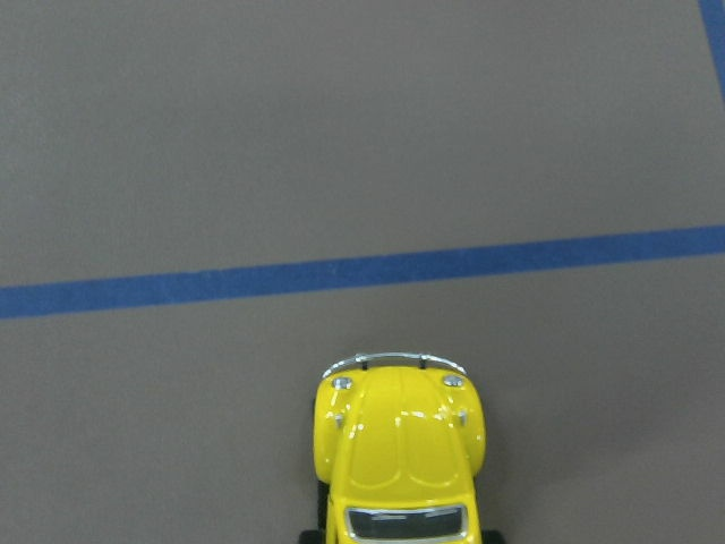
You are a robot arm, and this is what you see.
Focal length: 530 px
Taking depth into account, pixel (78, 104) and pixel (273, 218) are 3.0 inches apart.
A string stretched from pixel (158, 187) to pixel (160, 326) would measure 1.8 inches.
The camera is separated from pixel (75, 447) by 6.1 inches.
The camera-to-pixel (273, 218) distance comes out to 6.9 inches.
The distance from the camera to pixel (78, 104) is 6.9 inches.
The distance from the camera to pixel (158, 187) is 6.8 inches.
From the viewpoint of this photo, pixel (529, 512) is 6.5 inches away.
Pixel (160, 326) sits 6.5 inches from the camera.
